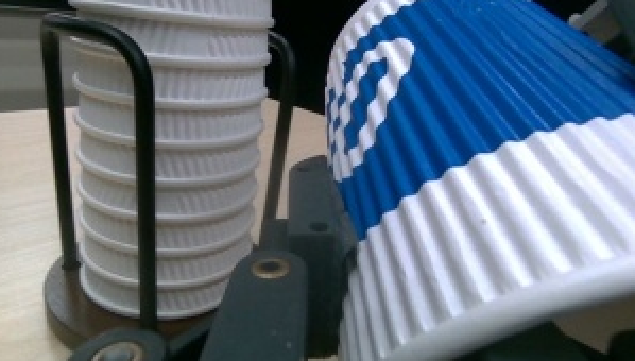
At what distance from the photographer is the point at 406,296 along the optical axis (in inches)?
2.63

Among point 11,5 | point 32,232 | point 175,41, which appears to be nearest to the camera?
point 175,41

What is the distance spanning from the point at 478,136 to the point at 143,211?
12.3 centimetres

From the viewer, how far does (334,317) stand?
3.10 inches

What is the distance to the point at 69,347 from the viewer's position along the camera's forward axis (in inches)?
7.22

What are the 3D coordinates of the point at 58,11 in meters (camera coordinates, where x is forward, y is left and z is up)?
(1.423, 0.832, 0.541)

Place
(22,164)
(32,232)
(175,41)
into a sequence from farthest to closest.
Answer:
1. (22,164)
2. (32,232)
3. (175,41)

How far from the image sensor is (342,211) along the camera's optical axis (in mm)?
88

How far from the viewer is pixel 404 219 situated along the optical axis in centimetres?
7.4

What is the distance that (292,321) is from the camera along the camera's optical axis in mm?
62

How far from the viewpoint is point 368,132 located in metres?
0.090

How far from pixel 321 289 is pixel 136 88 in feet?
0.326

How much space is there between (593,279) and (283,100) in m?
0.160

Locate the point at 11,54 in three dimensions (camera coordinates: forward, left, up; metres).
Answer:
(1.400, 0.968, 0.399)

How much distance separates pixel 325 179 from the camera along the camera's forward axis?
0.317ft

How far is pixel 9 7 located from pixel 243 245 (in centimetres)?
151.0

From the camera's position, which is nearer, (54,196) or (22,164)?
(54,196)

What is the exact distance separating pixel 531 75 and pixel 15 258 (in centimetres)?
25.7

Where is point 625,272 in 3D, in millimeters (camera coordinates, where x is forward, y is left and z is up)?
(53, -34, -10)

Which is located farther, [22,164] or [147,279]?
[22,164]

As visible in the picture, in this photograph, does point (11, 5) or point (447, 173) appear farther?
point (11, 5)

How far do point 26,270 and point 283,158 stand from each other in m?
0.143

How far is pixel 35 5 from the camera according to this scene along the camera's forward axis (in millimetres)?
1356
